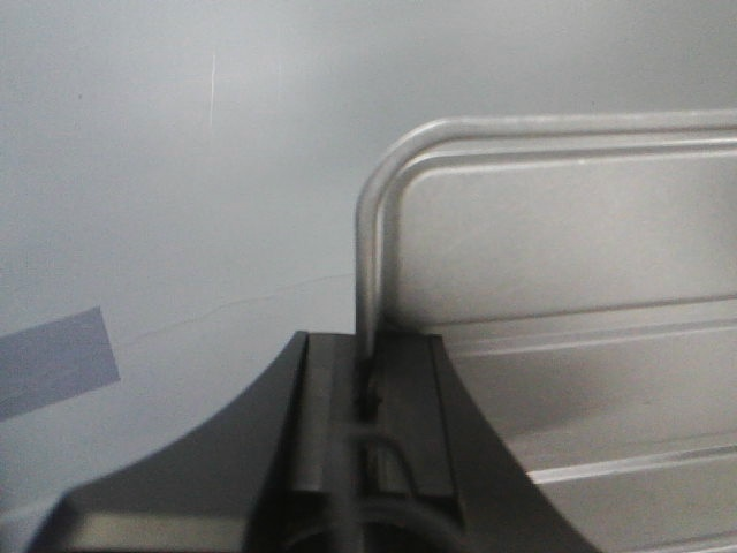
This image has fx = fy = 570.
Prompt: Estimate the camera's range to the spot at pixel x=577, y=484.
Response: Somewhere near 0.157 m.

Prompt: Is the gap between the camera and the spot at pixel x=264, y=448 smaller than 0.17 m? Answer yes or no.
Response: Yes

Prompt: From this vantage point, how far off is the spot at pixel x=730, y=226?
Response: The spot at pixel x=730, y=226 sits about 0.124 m away.

Prompt: If you measured from the camera, how much farther would the spot at pixel x=731, y=333 be than the spot at pixel x=530, y=137?
Response: Around 0.024 m deeper.

Prompt: Distance of the spot at pixel x=623, y=331 from camera < 0.2 m? Answer yes or no.
Response: Yes

Prompt: Estimate the camera's range to the spot at pixel x=727, y=217.
Response: 0.124 m or so.

